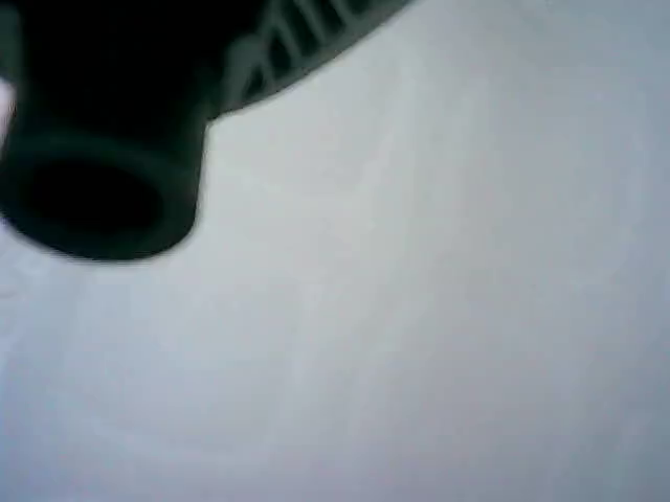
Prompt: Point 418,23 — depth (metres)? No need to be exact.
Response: 0.25 metres

